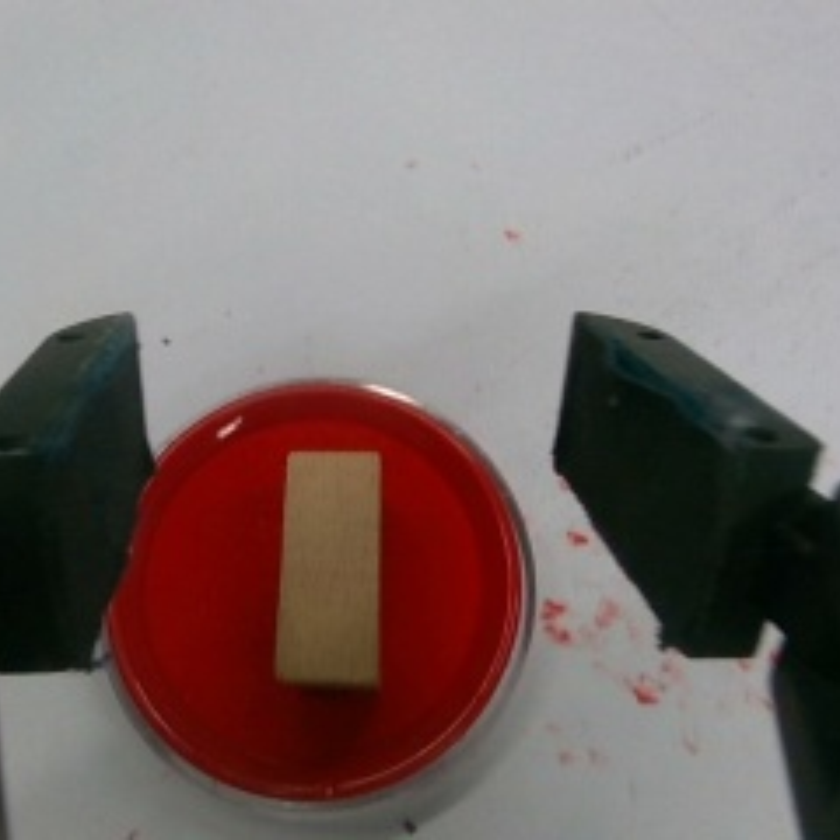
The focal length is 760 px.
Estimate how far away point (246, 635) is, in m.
0.140
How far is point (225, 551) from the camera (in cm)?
14.7
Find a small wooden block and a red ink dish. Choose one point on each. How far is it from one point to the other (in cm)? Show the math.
Small wooden block: pixel (327, 656), depth ≈ 11.1 cm
Red ink dish: pixel (285, 743), depth ≈ 13.1 cm
Gap across the image ≈ 2.3 cm
Depth gap = 13.1 − 11.1 = 2.0 cm
Distance = √(gap across the image² + depth gap²) = √(2.3² + 2.0²) = 3.0 cm
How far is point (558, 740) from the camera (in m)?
0.137
